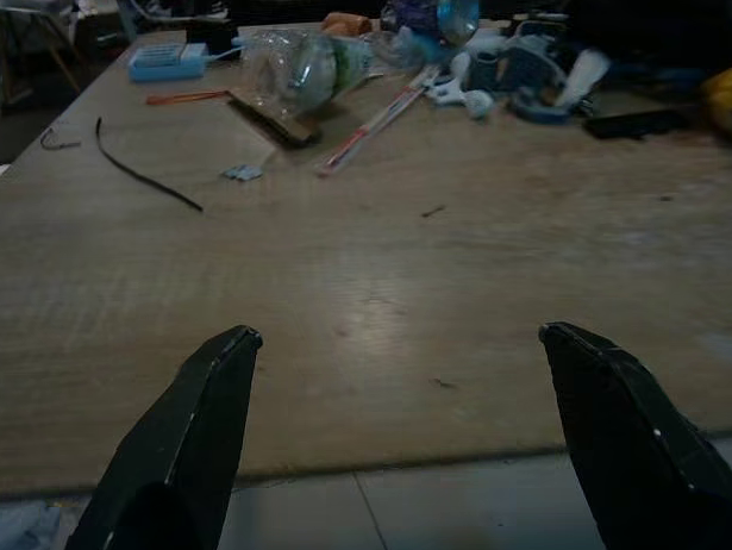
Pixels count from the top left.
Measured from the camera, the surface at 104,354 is 0.238 meters away.
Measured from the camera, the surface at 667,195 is 0.329 meters away.
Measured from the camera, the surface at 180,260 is 0.297 meters away.
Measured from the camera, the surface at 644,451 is 0.072 meters away.
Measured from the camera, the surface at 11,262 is 0.302 meters away.
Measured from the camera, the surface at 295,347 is 0.235 meters away.
